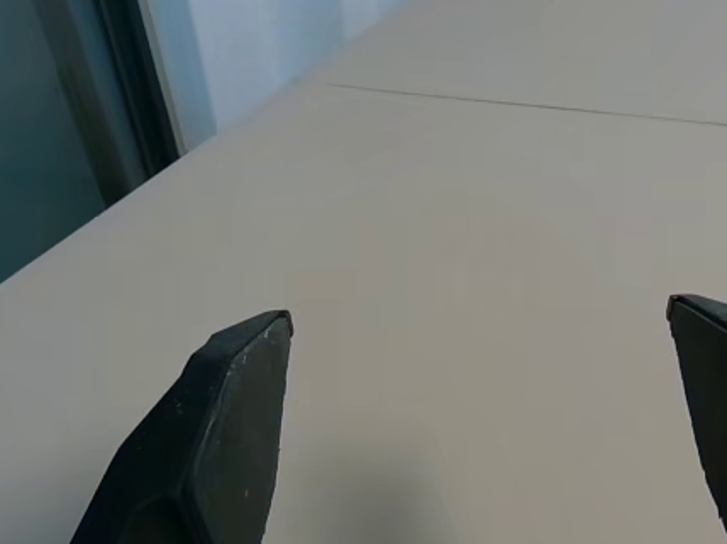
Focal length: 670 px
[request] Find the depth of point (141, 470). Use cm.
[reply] 8.1
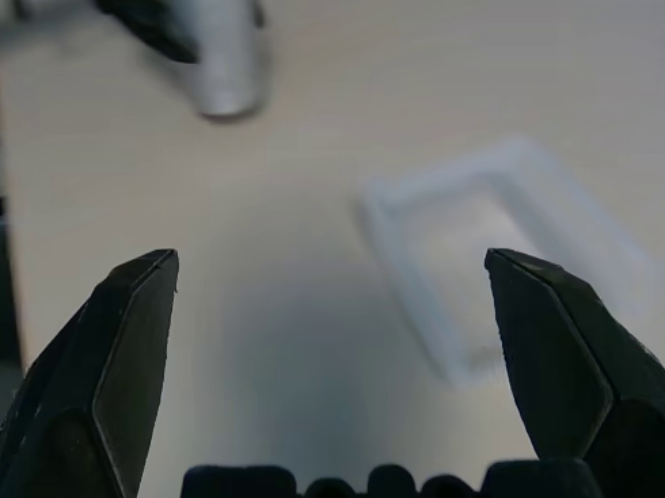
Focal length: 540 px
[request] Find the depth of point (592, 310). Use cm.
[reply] 9.5
